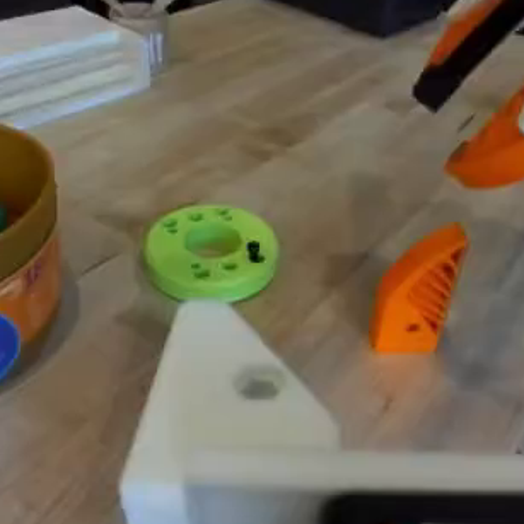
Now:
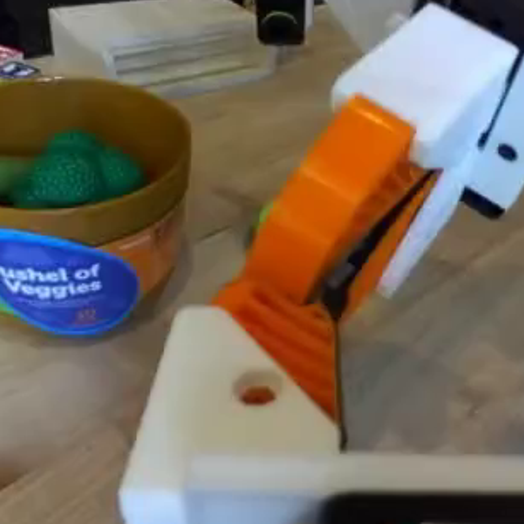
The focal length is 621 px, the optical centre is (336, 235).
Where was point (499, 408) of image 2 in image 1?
[413, 397]
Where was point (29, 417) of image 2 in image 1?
out of view
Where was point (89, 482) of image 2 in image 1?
out of view
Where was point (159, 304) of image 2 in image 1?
[46, 350]
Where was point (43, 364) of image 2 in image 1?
out of view
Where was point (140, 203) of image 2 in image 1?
[1, 249]
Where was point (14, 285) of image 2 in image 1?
out of view
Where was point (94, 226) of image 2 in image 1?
out of view
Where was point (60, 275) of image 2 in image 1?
out of view
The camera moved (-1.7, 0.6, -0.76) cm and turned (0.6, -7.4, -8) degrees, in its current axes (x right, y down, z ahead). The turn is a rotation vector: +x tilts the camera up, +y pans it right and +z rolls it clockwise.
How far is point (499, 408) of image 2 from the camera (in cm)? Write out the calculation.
In image 1: (413, 397)
Lens distortion: small
Corrected for the turn = (413, 397) rotated by (-0.6, 7.4, 8) degrees = (472, 423)
Shift in x = 472 − 499 = -27 px
Pixels from centre = 472 − 336 = 136 px
Depth = (focal length × move right − pixels from centre × move ahead) ÷ shift = (621 × (-1.7) − 136 × (-0.76)) ÷ (-27) = (-1055.7 − (-103.36)) ÷ (-27) = -952.34 ÷ (-27) = 35.3 cm
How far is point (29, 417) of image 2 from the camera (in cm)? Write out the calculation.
In image 1: out of view, so can't triangulate
Depth by eye ≈ 30.9 cm
